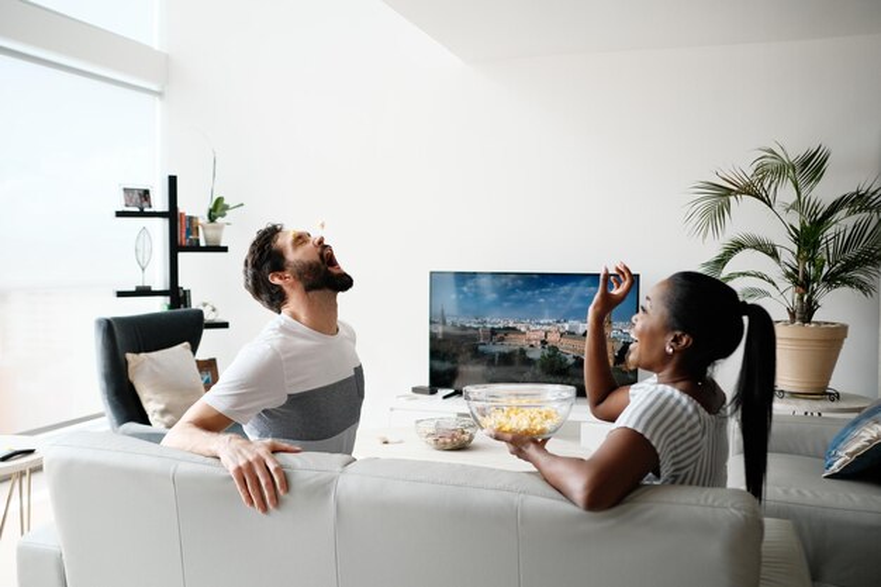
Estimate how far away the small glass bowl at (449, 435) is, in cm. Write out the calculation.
Opposite edges: (415, 429), (477, 429)
True span ≈ 25.8 cm
Span in the image = 477 − 415 = 62 px
Focal length ≈ 860 px
Depth = focal length × true span / span in the image = 860 × 25.8 / 62 = 357.9 cm
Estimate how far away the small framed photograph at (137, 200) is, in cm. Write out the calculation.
Opposite edges: (122, 199), (151, 199)
True span ≈ 18.7 cm
Span in the image = 151 − 122 = 29 px
Depth = focal length × true span / span in the image = 860 × 18.7 / 29 = 554.6 cm
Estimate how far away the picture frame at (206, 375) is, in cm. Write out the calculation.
Opposite edges: (201, 358), (208, 390)
True span ≈ 20.9 cm
Span in the image = √((208 − 201)² + (390 − 358)²) = 33 px
Depth = focal length × true span / span in the image = 860 × 20.9 / 33 = 544.7 cm
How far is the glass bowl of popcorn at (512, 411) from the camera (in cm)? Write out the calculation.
Opposite edges: (463, 397), (575, 401)
True span ≈ 29.9 cm
Span in the image = √((575 − 463)² + (401 − 397)²) = 112 px
Depth = focal length × true span / span in the image = 860 × 29.9 / 112 = 229.6 cm
